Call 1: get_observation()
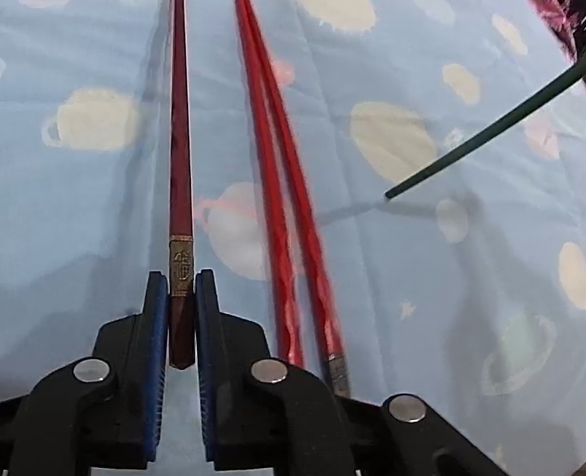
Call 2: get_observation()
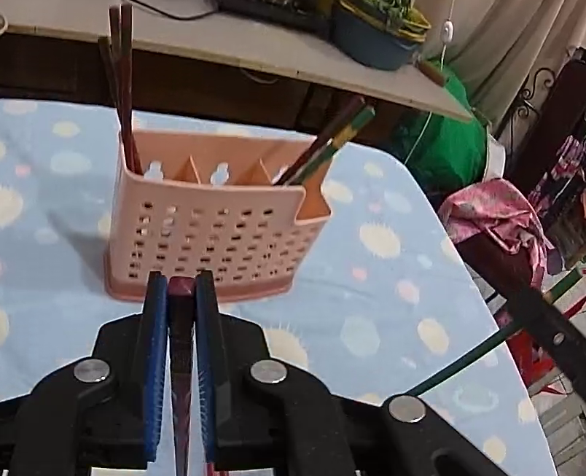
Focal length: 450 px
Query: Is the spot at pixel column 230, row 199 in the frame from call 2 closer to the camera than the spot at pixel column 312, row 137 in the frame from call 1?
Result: No.
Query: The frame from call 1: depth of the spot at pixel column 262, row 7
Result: 230 mm.
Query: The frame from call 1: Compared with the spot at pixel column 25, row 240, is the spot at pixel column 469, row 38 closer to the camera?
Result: No.
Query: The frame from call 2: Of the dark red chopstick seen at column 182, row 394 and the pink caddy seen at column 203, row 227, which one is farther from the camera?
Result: The pink caddy.
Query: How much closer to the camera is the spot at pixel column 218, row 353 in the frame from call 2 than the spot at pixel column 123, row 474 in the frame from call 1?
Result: 38 mm.
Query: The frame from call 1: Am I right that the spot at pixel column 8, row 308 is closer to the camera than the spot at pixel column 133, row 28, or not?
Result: Yes.
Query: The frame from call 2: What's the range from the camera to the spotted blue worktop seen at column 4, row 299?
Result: 325 mm.
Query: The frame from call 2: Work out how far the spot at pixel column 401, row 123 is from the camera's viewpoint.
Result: 1178 mm.
